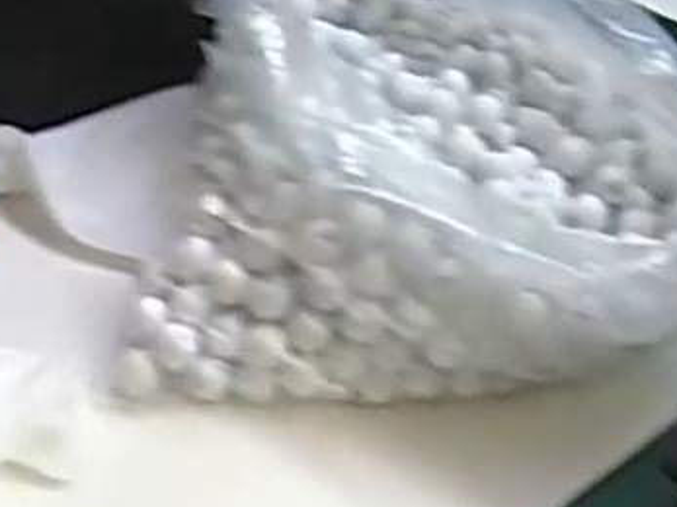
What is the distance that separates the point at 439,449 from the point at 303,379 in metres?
0.059

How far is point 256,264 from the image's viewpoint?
19.22 inches

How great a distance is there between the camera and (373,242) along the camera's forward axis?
465 millimetres

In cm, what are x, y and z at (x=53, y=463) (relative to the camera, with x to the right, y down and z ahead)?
(-9.5, 7.0, 46.0)

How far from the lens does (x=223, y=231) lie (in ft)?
1.635

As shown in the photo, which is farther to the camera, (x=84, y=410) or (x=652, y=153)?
(x=652, y=153)

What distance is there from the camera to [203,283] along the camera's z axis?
0.494 meters

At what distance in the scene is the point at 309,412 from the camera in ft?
1.661

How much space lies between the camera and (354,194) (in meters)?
0.466

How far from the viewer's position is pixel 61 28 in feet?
1.947

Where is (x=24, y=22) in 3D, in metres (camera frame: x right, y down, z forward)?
(-0.135, -0.100, 0.579)

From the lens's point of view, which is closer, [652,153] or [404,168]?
[404,168]

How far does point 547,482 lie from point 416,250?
101 mm

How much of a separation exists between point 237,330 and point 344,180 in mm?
72

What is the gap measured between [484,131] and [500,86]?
3.4cm

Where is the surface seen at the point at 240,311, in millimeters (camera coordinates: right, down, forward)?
(-35, 21, 491)

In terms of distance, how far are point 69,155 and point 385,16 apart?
0.157 meters

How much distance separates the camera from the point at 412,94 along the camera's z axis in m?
0.559

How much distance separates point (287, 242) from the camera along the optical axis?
19.17 inches

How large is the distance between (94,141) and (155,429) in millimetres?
174
